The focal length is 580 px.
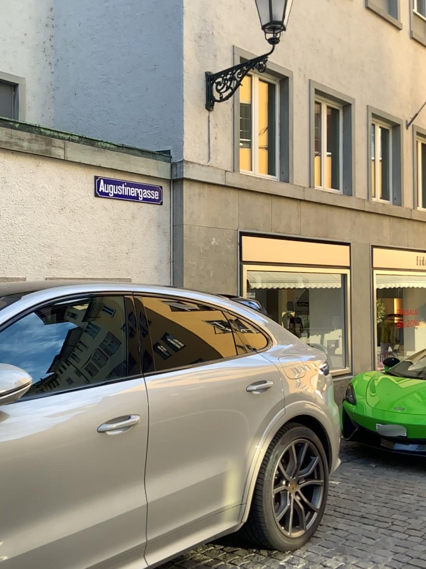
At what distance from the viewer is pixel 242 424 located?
329 centimetres

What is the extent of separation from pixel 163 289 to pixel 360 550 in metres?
1.94

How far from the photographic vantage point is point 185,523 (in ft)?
9.78

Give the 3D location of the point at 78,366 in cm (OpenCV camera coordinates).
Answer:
(-71, 43, 305)

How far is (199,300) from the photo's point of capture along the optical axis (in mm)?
3413

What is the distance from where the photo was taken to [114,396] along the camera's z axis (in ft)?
8.68

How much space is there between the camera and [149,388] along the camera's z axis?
2805 millimetres

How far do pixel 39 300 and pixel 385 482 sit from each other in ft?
11.3

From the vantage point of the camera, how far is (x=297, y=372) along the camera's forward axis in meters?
3.70

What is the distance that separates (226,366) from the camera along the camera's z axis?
3.29m

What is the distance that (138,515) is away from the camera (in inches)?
106

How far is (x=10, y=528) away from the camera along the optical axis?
222 cm

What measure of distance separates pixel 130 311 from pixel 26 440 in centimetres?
91

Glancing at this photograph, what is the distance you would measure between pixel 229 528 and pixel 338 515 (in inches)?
44.4

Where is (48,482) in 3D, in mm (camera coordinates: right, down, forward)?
(-661, 791, 2347)

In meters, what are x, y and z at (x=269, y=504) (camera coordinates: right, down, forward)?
(0.33, 1.27, 3.45)

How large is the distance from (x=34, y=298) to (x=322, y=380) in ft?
7.07
